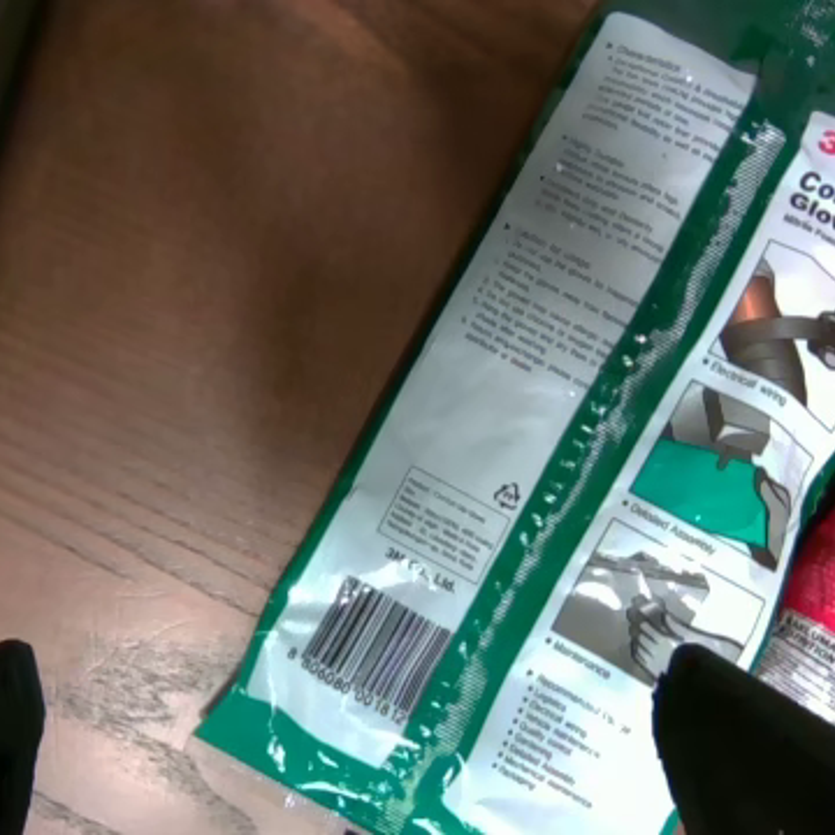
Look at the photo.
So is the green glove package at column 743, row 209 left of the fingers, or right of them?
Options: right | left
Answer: right
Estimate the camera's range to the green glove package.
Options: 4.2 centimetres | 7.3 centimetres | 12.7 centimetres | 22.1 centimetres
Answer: 22.1 centimetres
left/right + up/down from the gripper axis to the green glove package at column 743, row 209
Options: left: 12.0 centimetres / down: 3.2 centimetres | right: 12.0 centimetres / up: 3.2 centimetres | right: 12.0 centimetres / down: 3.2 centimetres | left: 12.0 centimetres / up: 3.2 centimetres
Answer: right: 12.0 centimetres / up: 3.2 centimetres
